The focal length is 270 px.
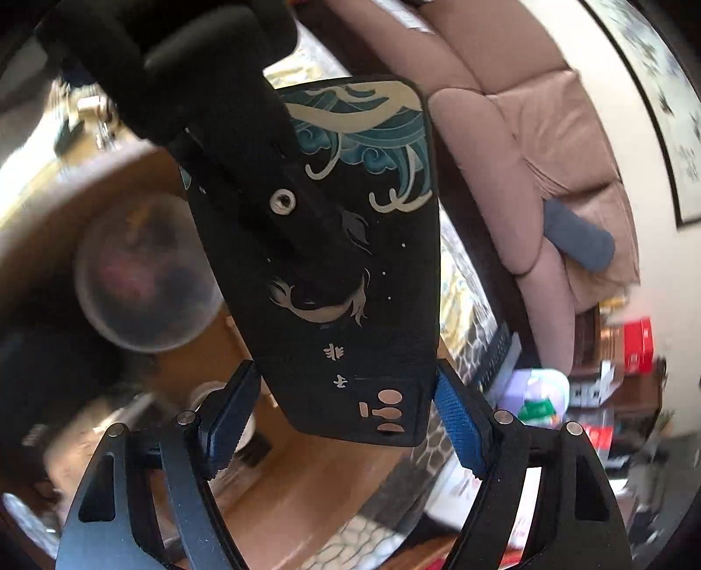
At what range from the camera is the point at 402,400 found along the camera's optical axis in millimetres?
105

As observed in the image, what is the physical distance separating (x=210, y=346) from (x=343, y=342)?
0.11 metres

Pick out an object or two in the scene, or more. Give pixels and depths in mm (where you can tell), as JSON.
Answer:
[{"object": "pink sofa", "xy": [526, 145], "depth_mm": 801}, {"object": "round clear lid", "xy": [149, 272]}]

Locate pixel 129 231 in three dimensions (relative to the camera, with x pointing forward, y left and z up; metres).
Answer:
(0.095, 0.101, 0.028)

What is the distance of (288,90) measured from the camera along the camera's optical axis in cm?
6.0

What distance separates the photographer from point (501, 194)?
65.2 centimetres

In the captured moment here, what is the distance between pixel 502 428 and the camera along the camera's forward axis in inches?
2.58

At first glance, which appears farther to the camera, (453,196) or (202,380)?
(453,196)

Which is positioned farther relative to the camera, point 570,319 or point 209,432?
point 570,319

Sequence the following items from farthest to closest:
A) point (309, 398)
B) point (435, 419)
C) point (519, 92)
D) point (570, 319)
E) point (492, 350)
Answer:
point (570, 319) → point (519, 92) → point (492, 350) → point (435, 419) → point (309, 398)

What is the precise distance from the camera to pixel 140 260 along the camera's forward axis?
97 mm

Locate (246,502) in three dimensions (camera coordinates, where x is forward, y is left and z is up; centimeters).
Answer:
(13.8, 6.9, -14.9)

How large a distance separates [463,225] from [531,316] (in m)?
0.43

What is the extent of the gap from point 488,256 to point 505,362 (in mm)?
521

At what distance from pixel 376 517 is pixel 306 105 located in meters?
0.34

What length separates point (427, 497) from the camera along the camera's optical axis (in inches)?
10.06

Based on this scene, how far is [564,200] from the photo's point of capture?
864mm

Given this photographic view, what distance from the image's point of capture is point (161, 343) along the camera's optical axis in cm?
9.8
